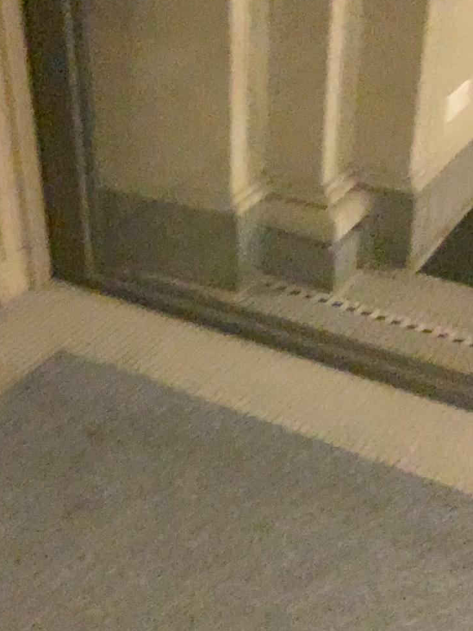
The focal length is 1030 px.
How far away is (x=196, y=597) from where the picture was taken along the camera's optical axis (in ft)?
6.19

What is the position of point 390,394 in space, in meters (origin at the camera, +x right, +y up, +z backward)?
(0.36, -0.19, -2.42)

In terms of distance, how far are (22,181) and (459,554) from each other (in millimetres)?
1475

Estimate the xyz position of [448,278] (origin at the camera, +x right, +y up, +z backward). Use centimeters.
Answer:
(60, 11, -292)

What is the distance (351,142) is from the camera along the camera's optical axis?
2.76 meters

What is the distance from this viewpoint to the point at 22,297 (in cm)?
279

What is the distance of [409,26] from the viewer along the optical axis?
2657mm

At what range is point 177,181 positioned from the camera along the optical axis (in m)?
2.78

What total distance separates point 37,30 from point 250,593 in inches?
57.7

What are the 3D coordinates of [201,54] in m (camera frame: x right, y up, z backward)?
(-0.09, 0.65, -2.57)

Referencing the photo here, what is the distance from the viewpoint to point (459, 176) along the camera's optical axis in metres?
3.21

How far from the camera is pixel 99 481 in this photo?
2.16 metres

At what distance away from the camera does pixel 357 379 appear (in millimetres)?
2471

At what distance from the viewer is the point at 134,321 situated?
2.69 metres
